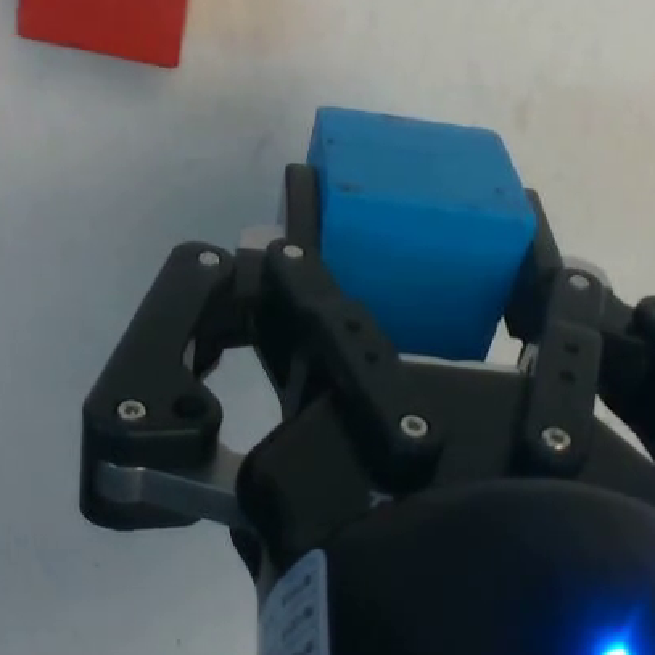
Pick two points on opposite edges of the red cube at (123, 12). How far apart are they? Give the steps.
Real span ≈ 4.9 cm
Edges: (18, 12), (185, 12)
Apparent span = 185 − 18 = 167 px
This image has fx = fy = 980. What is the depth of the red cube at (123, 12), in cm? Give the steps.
Depth = focal length × real span ÷ apparent span = 980 × 4.9 ÷ 167 = 28.8 cm
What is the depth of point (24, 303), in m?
0.41
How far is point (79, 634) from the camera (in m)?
0.53
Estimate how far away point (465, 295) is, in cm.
21.7
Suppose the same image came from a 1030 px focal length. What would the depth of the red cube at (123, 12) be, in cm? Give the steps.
Depth = focal length × real span ÷ apparent span = 1030 × 4.9 ÷ 167 = 30.2 cm
